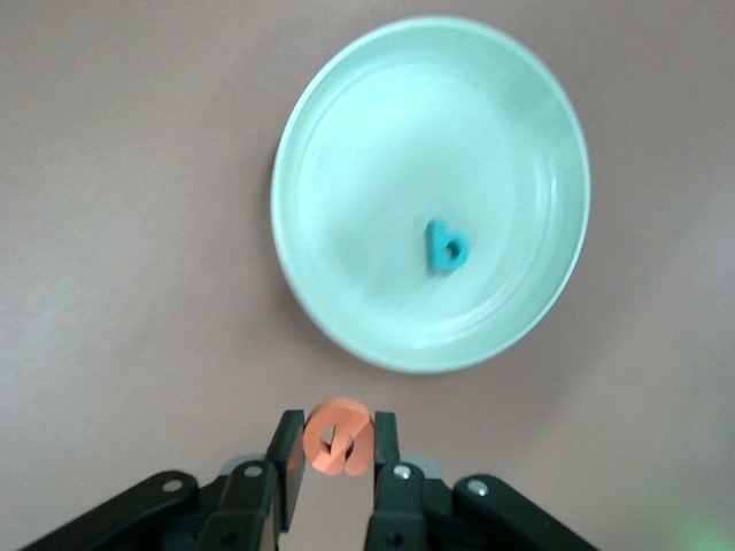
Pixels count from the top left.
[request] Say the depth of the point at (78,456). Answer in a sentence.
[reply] Along the camera's viewing axis, the point at (78,456) is 249 millimetres out.
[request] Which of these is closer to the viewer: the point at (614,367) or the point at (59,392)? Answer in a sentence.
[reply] Of the point at (614,367) and the point at (59,392), nearest the camera position is the point at (59,392).
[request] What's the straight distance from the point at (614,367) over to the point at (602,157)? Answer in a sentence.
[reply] Between the point at (614,367) and the point at (602,157), the distance is 160 millimetres.
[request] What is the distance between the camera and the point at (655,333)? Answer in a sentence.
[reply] Seen from the camera, the point at (655,333) lies at a depth of 348 millimetres.
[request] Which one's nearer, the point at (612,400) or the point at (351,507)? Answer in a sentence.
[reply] In this photo, of the point at (612,400) and the point at (351,507), the one closer to the camera is the point at (351,507).
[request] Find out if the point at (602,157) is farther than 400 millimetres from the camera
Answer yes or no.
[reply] No
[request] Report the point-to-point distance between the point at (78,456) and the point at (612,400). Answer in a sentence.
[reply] The Euclidean distance from the point at (78,456) to the point at (612,400) measures 369 millimetres.
